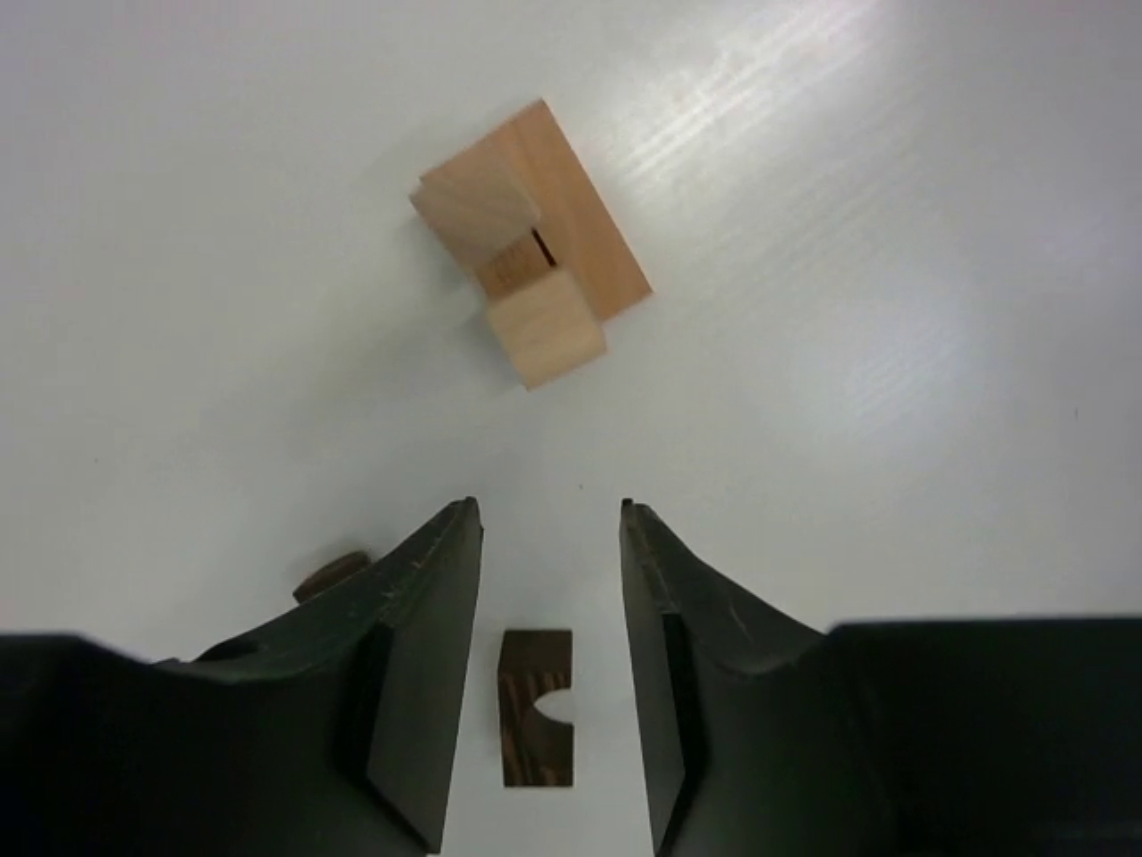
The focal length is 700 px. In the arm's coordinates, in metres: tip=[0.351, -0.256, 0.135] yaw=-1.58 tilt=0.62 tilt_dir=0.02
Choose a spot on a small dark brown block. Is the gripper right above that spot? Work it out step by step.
Small dark brown block: pixel (537, 745)
Spot straight below the gripper: (564, 398)
Gap right in the image ~ -0.013 m
Gap up in the image ~ -0.146 m
Image right, in the arm's axes = (cos(yaw), sin(yaw)) = (cos(-1.58), sin(-1.58)) = (-0.009, -1.000)
Image up, in the arm's axes = (-sin(yaw), cos(yaw)) = (1.000, -0.009)
Move = gap right * image right + gap up * image up = -0.013 * (-0.009, -1.000) + (-0.146) * (1.000, -0.009) = (-0.146, 0.014) m
New position = tip + move = (0.351, -0.256) + (-0.146, 0.014) = (0.205, -0.242) m
Distance to move = sqrt((-0.146)**2 + 0.014**2) = 0.147 m
Lined up (within 0.02 m)? 0.147 >= 0.02, so no
